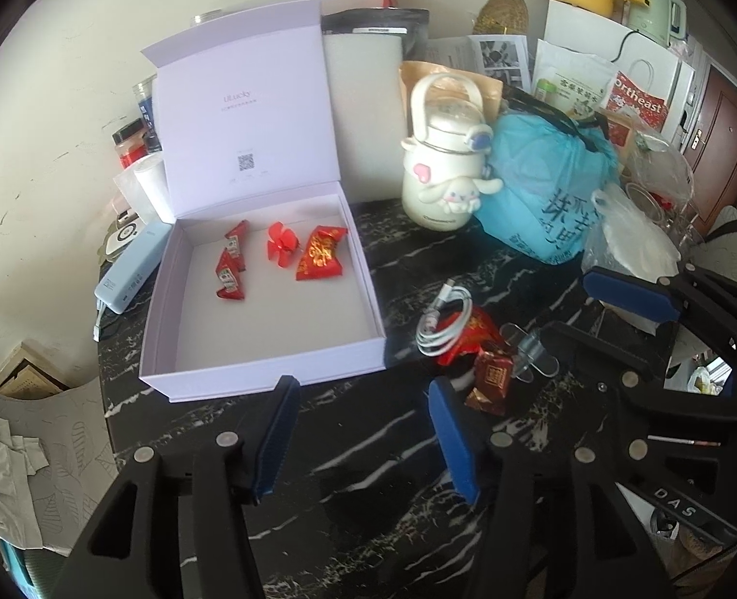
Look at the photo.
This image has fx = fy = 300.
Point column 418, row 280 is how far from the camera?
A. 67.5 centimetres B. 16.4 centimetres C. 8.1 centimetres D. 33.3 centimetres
D
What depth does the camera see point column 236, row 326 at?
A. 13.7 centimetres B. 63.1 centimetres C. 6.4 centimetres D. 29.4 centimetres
D
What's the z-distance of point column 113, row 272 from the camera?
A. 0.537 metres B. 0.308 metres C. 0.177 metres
B
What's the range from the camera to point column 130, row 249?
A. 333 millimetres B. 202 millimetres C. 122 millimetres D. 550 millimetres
A
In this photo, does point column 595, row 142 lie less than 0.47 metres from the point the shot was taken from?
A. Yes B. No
A
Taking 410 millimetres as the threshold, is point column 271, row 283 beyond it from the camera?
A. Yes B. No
B
